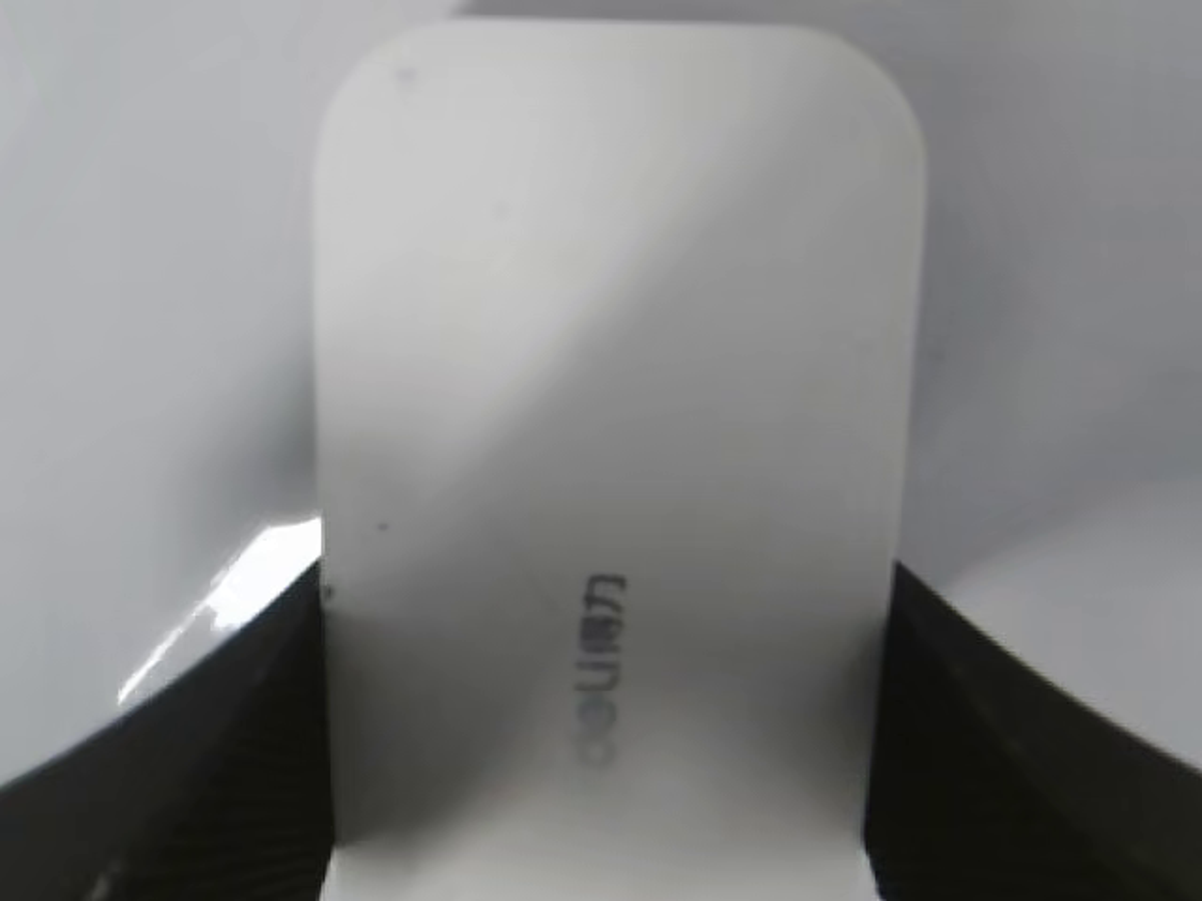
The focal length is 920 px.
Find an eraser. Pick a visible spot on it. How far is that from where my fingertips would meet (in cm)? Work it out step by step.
Where the fingertips would meet: pixel (596, 609), depth ≈ 12.1 cm
Eraser: pixel (613, 470), depth ≈ 9.3 cm
Forward = object depth − fingertip depth = 9.3 − 12.1 = -2.8 cm
Right of the fingertips ≈ 0.2 cm
Down from the fingertips ≈ -2.0 cm
Distance = √(forward² + right² + down²) = √((-2.8)² + 0.2² + (-2.0)²) = 3.4 cm
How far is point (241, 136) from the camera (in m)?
0.132
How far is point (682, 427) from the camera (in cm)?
9.3
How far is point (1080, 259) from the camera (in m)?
0.137
